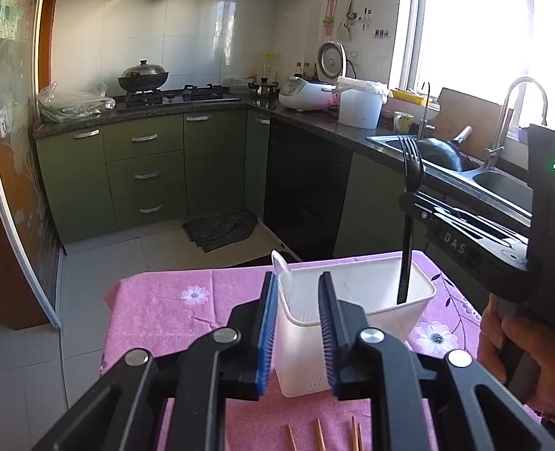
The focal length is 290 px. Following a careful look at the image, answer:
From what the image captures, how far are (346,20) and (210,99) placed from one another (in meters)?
1.000

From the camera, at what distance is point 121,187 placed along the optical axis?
146.1 centimetres

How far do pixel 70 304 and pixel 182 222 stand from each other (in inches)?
37.02

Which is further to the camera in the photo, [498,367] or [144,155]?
[144,155]

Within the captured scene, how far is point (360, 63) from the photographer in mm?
1474

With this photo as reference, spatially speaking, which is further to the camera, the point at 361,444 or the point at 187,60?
the point at 187,60

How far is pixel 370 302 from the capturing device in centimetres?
28.3

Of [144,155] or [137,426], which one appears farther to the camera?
[144,155]

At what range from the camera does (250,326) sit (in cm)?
9.0

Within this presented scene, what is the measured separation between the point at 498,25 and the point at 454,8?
11.12 inches

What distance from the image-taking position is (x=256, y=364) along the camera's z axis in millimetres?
74

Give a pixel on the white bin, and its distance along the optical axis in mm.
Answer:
(361, 284), 277 mm

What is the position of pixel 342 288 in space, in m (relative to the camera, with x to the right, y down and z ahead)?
(0.064, 0.063, 0.274)

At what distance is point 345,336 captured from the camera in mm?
80

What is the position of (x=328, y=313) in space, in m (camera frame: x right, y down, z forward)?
(0.017, 0.030, 0.092)

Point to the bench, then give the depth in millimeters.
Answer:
(188, 302), 409 millimeters

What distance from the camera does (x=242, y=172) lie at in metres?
1.857

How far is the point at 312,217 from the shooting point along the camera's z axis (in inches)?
53.04

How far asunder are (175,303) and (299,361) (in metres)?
0.241
